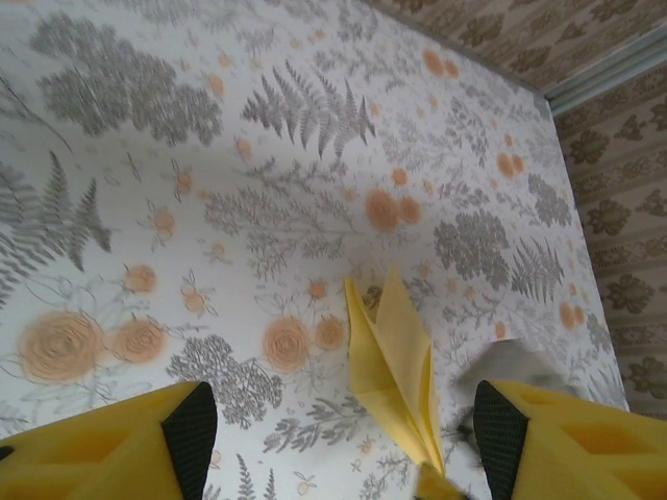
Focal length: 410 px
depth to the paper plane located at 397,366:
34.9 cm.
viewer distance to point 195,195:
30.3 cm.
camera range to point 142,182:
28.2 cm.
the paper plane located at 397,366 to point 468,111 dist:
39.5 cm.
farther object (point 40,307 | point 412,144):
Point 412,144.
